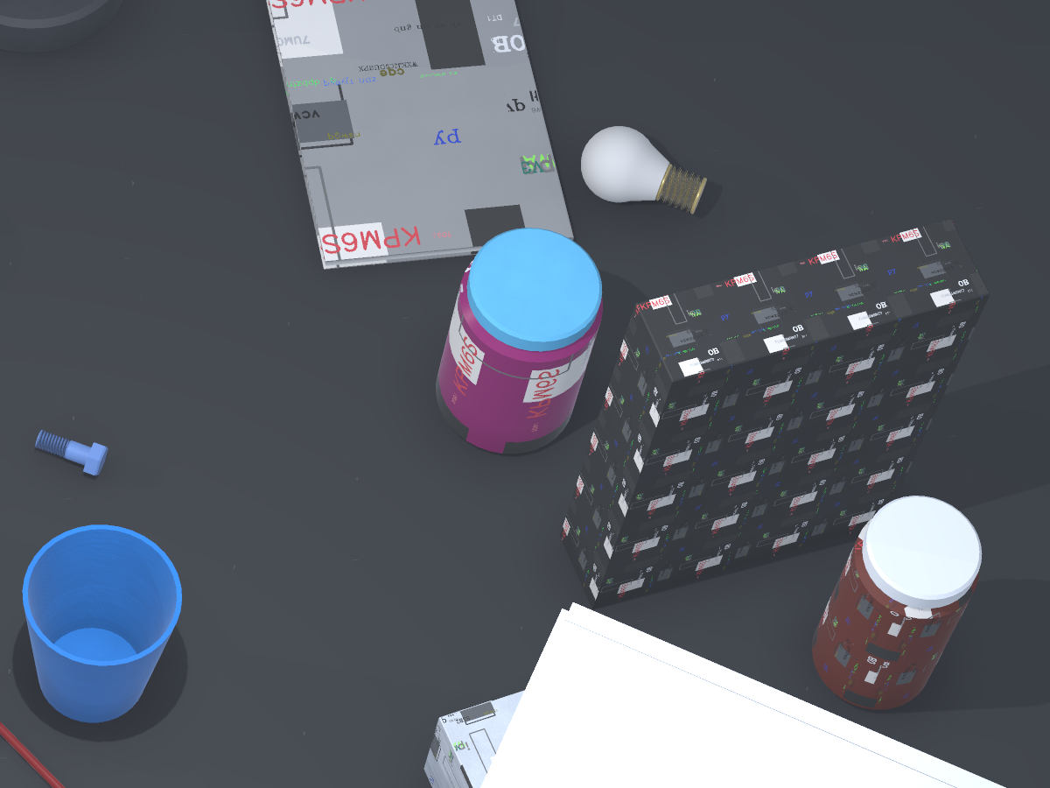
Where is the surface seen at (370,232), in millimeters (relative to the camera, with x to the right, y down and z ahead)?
(-98, -102, 2604)

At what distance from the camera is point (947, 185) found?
2.702 metres

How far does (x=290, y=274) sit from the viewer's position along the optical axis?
2.591 metres

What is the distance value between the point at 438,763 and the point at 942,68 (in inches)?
25.59

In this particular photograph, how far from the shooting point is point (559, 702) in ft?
6.418

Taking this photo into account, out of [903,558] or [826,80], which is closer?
[903,558]

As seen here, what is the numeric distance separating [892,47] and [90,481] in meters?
0.640

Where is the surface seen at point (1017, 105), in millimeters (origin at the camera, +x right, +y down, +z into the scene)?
(329, -193, 2744)

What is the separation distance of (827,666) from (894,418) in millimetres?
162

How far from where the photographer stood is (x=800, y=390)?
7.689 ft

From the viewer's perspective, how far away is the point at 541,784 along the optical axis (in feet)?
6.341

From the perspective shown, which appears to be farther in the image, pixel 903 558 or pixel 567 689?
pixel 903 558

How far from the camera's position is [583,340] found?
2457 millimetres

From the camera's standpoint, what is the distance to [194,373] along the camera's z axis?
2.544 metres

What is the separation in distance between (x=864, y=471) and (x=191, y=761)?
44.1 centimetres

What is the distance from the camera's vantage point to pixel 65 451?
8.167ft

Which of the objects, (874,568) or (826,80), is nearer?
(874,568)
